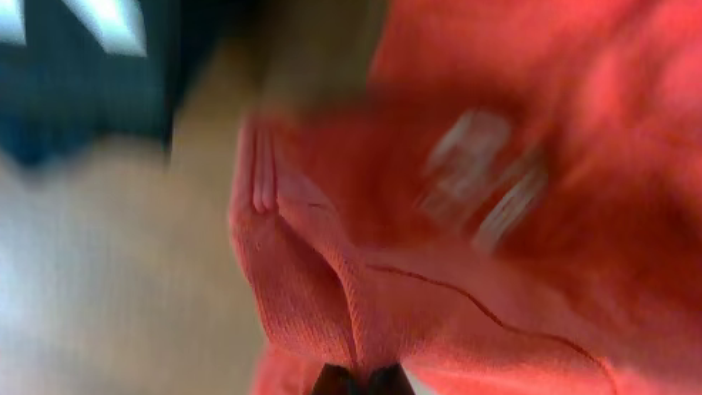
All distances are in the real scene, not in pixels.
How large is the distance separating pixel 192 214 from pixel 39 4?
13.9 centimetres

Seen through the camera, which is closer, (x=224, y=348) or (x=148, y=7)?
(x=148, y=7)

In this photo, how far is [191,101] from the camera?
29.2 cm

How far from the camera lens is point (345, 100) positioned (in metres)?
0.295

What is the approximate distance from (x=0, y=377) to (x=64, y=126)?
0.589ft

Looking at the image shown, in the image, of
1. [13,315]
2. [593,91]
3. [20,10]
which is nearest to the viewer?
[20,10]

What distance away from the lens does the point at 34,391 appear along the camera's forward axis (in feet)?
0.995

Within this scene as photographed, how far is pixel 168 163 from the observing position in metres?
0.294

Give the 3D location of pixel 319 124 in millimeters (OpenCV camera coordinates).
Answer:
(-19, -45, 290)

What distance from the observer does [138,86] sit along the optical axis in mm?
212

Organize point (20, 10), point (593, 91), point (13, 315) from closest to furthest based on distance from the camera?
point (20, 10)
point (593, 91)
point (13, 315)

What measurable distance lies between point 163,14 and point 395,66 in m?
0.140

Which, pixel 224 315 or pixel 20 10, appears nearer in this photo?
pixel 20 10

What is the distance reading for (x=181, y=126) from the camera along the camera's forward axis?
29.3 cm

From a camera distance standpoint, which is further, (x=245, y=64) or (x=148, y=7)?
(x=245, y=64)

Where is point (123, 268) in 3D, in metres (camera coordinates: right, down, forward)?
(-0.145, 0.046, 0.299)

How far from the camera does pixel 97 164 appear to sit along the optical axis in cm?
29.3

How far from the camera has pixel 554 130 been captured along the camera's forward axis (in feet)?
0.912

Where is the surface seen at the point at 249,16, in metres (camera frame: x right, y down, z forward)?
(-0.062, -0.111, 0.288)

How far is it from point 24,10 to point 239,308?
19.5 cm

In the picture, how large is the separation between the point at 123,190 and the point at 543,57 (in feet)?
0.892

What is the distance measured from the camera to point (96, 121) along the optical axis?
23.2 centimetres

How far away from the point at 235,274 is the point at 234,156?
0.250ft
